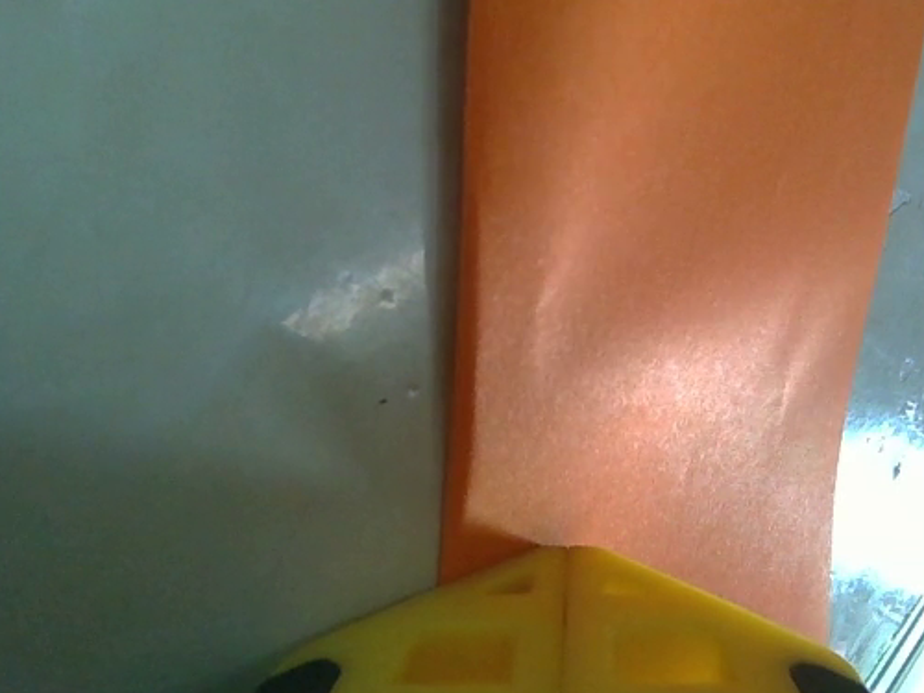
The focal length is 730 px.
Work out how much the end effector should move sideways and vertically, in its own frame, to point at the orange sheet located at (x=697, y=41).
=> Right 1 centimetre; up 6 centimetres.
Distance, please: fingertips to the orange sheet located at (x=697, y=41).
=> Approximately 7 centimetres.
